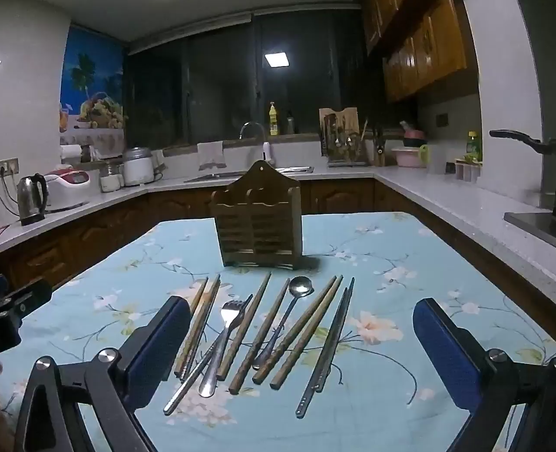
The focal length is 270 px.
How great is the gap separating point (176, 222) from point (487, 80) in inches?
46.81

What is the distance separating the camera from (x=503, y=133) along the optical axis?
1.521 feet

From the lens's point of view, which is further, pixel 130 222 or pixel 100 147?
pixel 100 147

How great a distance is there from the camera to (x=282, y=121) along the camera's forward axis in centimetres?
197.2

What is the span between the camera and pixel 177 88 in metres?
2.112

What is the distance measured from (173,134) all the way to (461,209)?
2.341 metres

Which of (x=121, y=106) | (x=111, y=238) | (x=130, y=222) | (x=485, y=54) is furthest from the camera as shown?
(x=121, y=106)

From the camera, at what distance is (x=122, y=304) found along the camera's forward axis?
0.360 meters

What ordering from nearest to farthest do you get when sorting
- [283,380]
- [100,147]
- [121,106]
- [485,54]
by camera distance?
[283,380] < [485,54] < [100,147] < [121,106]

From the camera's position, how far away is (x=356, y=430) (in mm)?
156

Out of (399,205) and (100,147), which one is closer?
(399,205)

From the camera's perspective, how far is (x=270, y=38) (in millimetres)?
1891

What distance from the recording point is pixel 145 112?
86.31 inches

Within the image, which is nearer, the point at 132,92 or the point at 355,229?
the point at 355,229

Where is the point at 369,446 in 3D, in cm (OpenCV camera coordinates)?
(6.3, 16.3, 13.9)

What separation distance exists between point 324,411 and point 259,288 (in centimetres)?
23.3

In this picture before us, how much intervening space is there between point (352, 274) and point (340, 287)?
42 mm

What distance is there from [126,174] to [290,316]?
1990 millimetres

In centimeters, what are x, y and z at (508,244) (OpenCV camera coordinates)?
(36.2, 3.2, 30.6)

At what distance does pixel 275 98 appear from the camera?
2011 mm

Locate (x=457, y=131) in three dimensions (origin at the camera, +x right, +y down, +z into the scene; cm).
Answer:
(105.3, -56.2, 125.2)

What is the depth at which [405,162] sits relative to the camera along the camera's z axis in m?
1.605

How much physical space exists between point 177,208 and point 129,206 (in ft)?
1.033
